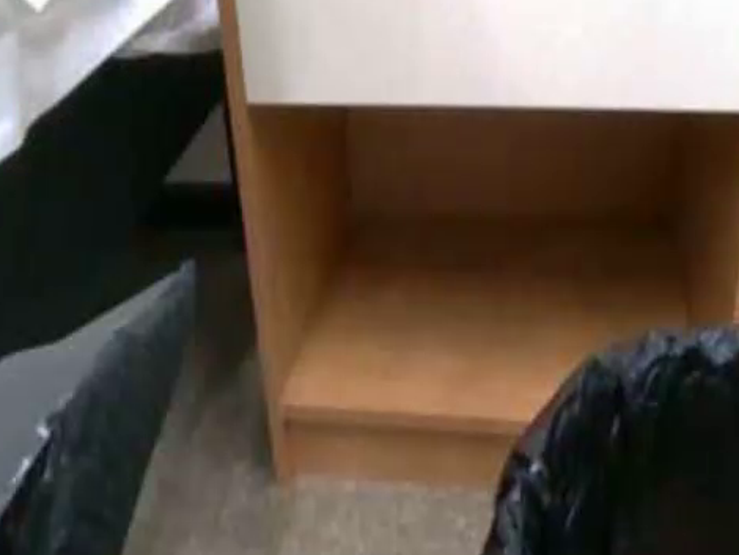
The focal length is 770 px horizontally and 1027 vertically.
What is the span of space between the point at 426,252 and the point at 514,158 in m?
0.138

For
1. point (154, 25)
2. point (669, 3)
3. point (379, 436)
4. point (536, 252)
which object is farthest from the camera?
point (536, 252)

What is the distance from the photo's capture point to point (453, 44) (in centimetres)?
52.8

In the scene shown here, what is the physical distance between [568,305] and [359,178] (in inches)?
11.78

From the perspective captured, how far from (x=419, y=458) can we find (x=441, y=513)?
43 mm

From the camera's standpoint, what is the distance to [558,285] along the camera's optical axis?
31.57 inches

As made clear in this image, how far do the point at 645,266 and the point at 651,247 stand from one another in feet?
0.116

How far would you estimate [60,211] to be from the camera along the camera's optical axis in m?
0.545

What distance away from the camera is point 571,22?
0.505 meters

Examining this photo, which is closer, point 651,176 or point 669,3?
point 669,3

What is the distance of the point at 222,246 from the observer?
1.055 meters

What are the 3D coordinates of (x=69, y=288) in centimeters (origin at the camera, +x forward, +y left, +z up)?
(56.1, 20.9, -0.7)

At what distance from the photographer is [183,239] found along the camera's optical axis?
107.2 centimetres

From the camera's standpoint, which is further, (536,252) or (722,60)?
(536,252)

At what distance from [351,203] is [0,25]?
0.616m

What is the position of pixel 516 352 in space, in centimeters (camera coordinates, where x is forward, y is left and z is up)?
(72.1, -14.2, -5.5)

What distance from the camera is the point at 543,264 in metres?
0.831

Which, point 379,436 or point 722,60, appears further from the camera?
point 379,436

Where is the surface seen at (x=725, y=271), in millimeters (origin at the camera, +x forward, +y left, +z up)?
(609, -293, 4)

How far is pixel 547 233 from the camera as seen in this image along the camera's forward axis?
882 millimetres

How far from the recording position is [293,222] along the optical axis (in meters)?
0.716

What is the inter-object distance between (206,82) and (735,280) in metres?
0.511

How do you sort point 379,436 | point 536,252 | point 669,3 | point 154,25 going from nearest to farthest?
point 669,3 < point 154,25 < point 379,436 < point 536,252
